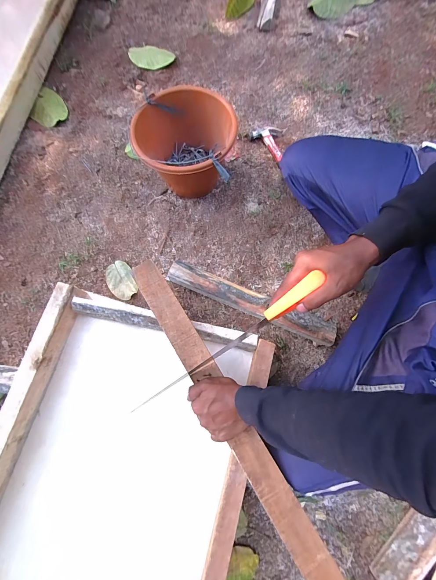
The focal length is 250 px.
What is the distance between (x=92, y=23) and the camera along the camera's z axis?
37.06 inches

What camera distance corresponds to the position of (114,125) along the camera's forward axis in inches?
32.08

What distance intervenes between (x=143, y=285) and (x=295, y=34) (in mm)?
1082

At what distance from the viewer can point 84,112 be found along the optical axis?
0.83m

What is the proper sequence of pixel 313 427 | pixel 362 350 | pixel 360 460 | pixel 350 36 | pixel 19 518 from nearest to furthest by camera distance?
pixel 360 460 → pixel 313 427 → pixel 362 350 → pixel 19 518 → pixel 350 36

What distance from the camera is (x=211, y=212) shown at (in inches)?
28.65

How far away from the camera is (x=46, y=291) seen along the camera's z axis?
670 mm

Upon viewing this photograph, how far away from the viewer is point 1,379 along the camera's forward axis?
22.65 inches

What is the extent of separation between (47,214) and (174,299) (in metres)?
0.51

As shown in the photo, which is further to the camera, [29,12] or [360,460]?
[29,12]

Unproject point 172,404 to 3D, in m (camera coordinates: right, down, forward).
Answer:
(-0.115, 0.293, 0.650)

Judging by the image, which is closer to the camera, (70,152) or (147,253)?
(147,253)

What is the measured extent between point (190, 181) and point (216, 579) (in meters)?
0.86

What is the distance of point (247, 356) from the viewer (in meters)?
0.59

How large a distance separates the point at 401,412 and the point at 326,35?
4.131ft

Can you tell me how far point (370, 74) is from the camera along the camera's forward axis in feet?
2.81

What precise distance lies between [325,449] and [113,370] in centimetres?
51.9

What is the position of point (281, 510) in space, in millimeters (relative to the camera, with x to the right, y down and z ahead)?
(106, 372, 429)

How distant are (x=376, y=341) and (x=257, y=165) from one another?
1.947ft

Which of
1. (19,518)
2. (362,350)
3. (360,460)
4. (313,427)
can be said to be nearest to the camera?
(360,460)

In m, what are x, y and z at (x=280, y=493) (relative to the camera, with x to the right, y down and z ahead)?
(0.107, 0.349, 0.436)

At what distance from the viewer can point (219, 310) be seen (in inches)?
25.46

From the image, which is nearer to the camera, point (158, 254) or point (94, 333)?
point (94, 333)
